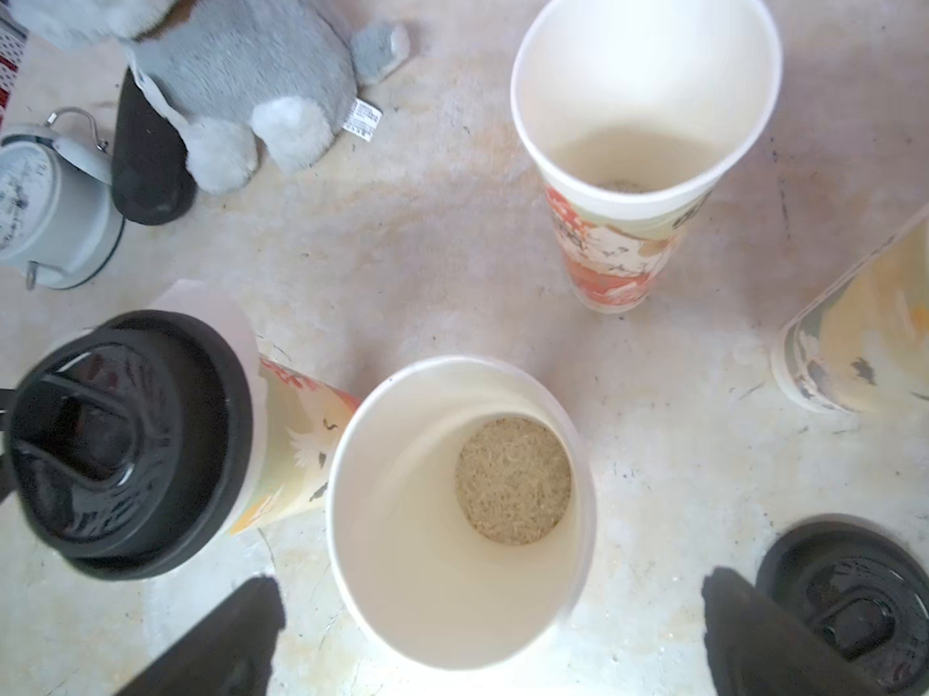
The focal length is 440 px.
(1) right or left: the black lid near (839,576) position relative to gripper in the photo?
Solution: right
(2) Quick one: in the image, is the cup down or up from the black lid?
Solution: up
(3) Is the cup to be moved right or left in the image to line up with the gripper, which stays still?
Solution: left
